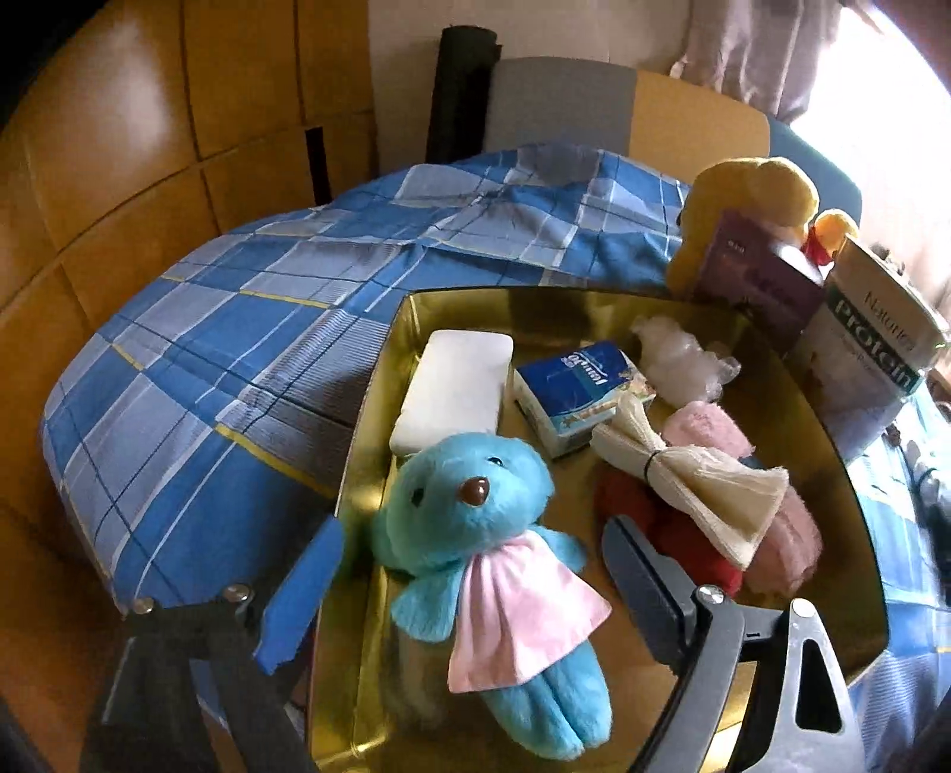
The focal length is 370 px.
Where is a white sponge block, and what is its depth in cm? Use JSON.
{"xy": [454, 387], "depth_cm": 21.7}
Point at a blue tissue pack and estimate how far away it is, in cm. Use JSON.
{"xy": [579, 387], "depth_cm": 20.0}
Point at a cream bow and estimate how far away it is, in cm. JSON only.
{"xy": [695, 482], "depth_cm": 13.5}
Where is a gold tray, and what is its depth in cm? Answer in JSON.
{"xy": [380, 380], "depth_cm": 19.2}
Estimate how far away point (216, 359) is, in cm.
27.9
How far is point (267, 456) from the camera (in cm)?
21.1
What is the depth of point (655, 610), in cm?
7.2
